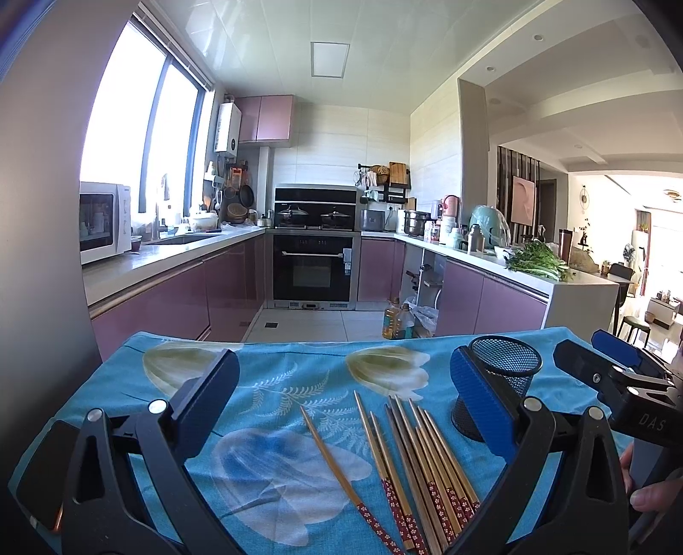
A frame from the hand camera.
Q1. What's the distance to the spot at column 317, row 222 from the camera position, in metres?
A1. around 2.576 m

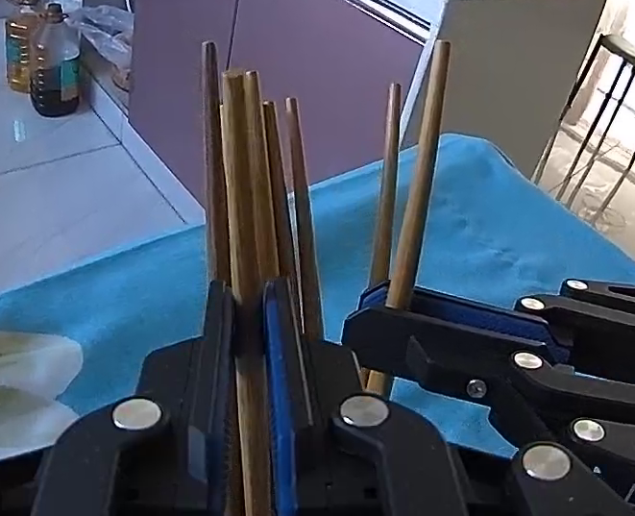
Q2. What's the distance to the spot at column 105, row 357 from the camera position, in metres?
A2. around 0.313 m

